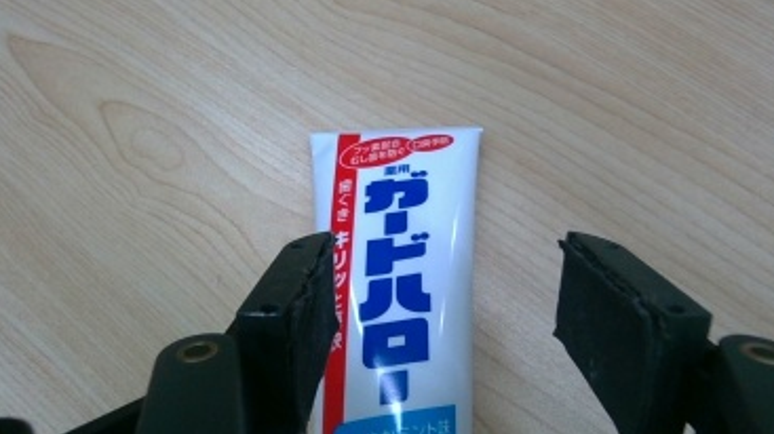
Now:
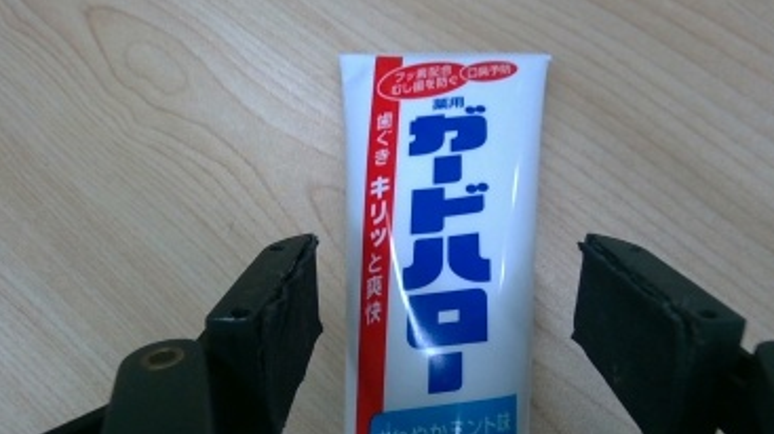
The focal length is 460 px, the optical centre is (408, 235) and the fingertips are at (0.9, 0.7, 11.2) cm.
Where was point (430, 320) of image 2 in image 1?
[381, 345]
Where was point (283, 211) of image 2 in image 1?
[264, 264]
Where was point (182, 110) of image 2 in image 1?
[178, 183]
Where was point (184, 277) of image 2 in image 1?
[178, 324]
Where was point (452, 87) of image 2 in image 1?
[400, 157]
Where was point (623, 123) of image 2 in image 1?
[547, 179]
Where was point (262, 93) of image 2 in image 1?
[246, 167]
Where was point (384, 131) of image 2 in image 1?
[345, 194]
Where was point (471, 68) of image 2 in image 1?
[415, 141]
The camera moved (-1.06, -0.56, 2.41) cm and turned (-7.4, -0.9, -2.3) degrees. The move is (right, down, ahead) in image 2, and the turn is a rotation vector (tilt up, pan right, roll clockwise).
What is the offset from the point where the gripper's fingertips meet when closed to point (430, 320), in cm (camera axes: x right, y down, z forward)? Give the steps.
Same point in image 1: (381, 345)
Lens distortion: small
Without the rotation = (381, 345) rotated by (7.4, 0.9, 2.3) degrees = (386, 283)
Disparity in x = 386 - 430 = -44 px
Pixels from centre = 386 - 408 = -22 px
Depth = (focal length * move right - pixels from centre * move ahead) / disparity = (460 * (-1.06) - (-22) * 2.41) / (-44) = (-487.6 - (-53.02)) / (-44) = -434.58 / (-44) = 9.9 cm
Right of the camera = (x - centre x) * depth / focal length = (430 - 408) * 9.9 / 460 = 0.5 cm
Down from the camera = (y - centre y) * depth / focal length = (320 - 235) * 9.9 / 460 = 1.8 cm
Offset = (right, down, depth) - fingertips = (0.5, 1.8, 9.9) - (0.9, 0.7, 11.2) = (-0.4, 1.1, -1.3) cm
Between the fingers? yes
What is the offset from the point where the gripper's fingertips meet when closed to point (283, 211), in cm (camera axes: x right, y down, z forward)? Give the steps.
Same point in image 1: (264, 264)
Lens distortion: small
Without the rotation = (264, 264) rotated by (7.4, 0.9, 2.3) degrees = (272, 199)
Disparity in y = 199 - 211 = -12 px
Pixels from centre = 199 - 235 = -36 px
Depth = (focal length * move down - pixels from centre * move ahead) / disparity = (460 * (-0.56) - (-36) * 2.41) / (-12) = (-257.6 - (-86.76)) / (-12) = -170.84 / (-12) = 14.2 cm
Right of the camera = (x - centre x) * depth / focal length = (283 - 408) * 14.2 / 460 = -3.9 cm
Down from the camera = (y - centre y) * depth / focal length = (211 - 235) * 14.2 / 460 = -0.7 cm
Offset = (right, down, depth) - fingertips = (-3.9, -0.7, 14.2) - (0.9, 0.7, 11.2) = (-4.8, -1.4, 3.0) cm
Between the fingers? no
